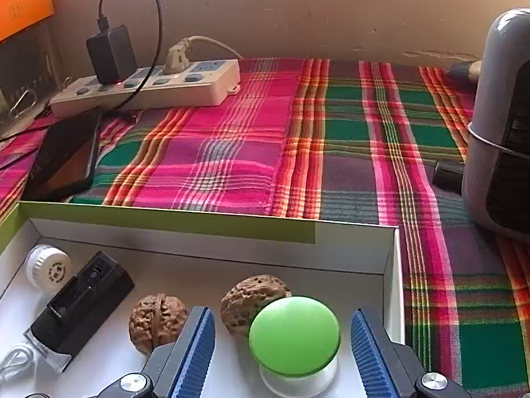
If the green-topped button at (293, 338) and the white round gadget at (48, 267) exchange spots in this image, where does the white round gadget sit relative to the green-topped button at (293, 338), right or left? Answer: right
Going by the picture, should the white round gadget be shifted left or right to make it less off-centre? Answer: right
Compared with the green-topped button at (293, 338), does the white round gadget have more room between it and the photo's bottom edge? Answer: yes
